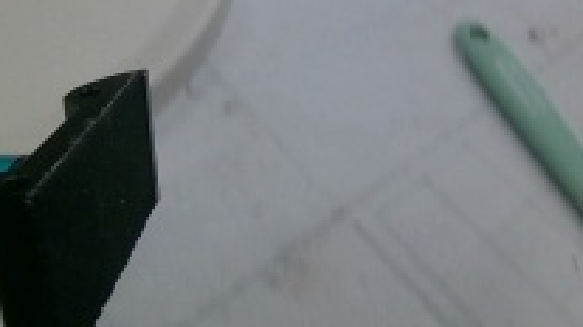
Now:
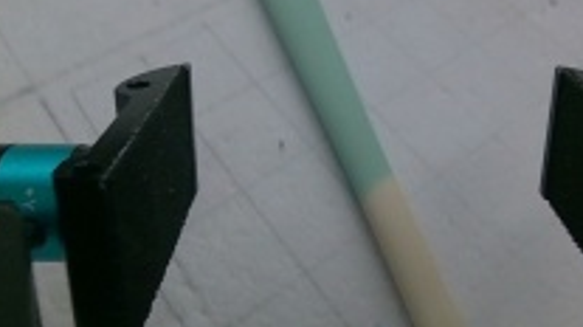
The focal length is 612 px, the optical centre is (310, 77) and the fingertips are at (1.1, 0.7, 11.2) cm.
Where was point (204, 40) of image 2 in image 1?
[471, 160]
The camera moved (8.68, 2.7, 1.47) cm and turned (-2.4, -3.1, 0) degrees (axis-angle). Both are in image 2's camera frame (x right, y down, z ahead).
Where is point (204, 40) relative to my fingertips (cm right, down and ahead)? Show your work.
Same point in image 1: (471, 160)
Lens distortion: small
Without the rotation = (471, 160) rotated by (2.4, 3.1, 0) degrees = (506, 135)
Shift in x = 506 − 204 = 302 px
Pixels from centre = 506 − 310 = 196 px
Depth = (focal length × move right − pixels from centre × move ahead) ÷ shift = (612 × 8.68 − 196 × 1.47) ÷ 302 = (5312.16 − 288.12) ÷ 302 = 5024.04 ÷ 302 = 16.6 cm
Right of the camera = (x − centre x) × depth ÷ focal length = (204 − 310) × 16.6 ÷ 612 = -2.9 cm
Down from the camera = (y − centre y) × depth ÷ focal length = (40 − 77) × 16.6 ÷ 612 = -1.0 cm
Offset = (right, down, depth) − fingertips = (-2.9, -1.0, 16.6) − (1.1, 0.7, 11.2) = (-4.0, -1.7, 5.4) cm
Would closing now pinch that exact spot? no
